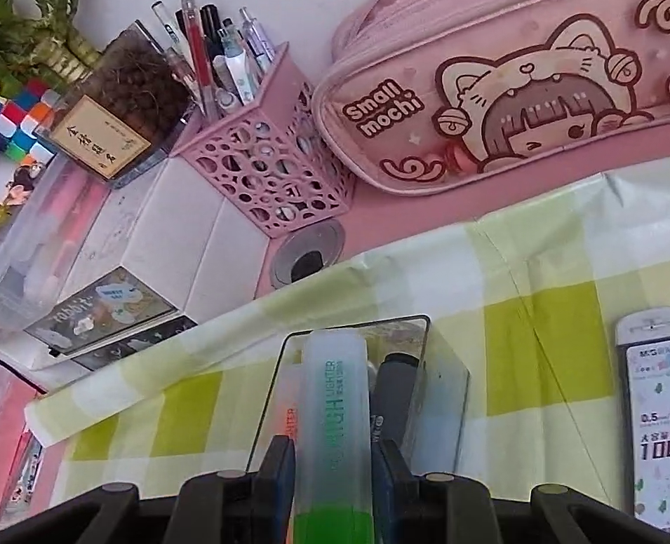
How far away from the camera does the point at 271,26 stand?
1.049ft

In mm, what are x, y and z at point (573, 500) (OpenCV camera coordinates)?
(41, 38, 77)

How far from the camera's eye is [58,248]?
0.321 metres

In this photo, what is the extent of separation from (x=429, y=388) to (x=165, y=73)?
0.276 meters

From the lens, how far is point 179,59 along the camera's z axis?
12.11 inches

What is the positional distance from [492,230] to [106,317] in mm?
238

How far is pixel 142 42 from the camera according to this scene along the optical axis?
32.1 centimetres

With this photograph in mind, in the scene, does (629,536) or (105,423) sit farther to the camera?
(105,423)

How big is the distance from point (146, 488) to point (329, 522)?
0.233 metres

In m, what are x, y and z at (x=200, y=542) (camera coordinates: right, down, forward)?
(-0.020, 0.039, 0.067)

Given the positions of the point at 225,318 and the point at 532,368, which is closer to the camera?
the point at 532,368

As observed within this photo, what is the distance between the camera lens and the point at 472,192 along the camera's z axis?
0.286 m

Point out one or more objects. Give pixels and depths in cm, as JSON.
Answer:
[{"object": "green highlighter", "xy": [333, 460], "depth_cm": 13.5}]

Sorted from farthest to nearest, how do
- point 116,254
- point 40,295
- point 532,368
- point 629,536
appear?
1. point 40,295
2. point 116,254
3. point 532,368
4. point 629,536

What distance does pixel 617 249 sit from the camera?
0.210 m

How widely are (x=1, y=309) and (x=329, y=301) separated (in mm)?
224

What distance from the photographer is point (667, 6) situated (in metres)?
0.182

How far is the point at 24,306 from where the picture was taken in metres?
0.300
